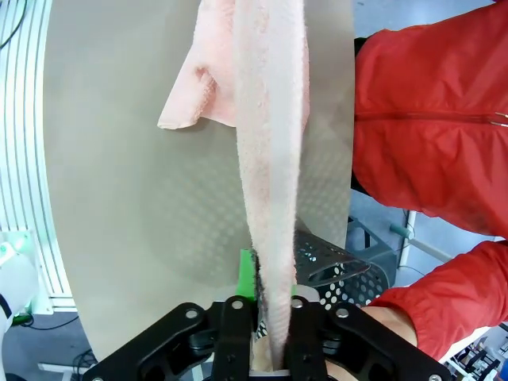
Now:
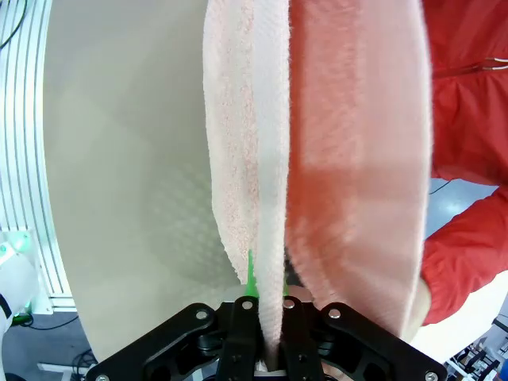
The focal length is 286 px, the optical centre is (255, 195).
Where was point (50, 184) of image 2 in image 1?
[50, 184]
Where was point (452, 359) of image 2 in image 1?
[452, 358]
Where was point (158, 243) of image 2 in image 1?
[159, 243]
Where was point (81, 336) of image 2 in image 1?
[81, 336]
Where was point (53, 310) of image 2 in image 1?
[53, 310]
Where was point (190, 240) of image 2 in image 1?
[191, 241]
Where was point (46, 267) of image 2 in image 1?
[46, 267]
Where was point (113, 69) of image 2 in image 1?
[113, 68]
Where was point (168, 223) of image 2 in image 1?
[169, 223]
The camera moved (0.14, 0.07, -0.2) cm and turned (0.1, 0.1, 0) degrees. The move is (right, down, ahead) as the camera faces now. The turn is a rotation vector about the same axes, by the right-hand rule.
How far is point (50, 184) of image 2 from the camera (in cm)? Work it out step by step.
Match in image 1: (50, 184)
Lens distortion: too large to triangulate
Depth by eye ~ 42.1 cm
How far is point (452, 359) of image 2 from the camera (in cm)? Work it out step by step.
Match in image 1: (452, 358)
Lens distortion: too large to triangulate
Depth by eye ~ 250.0 cm
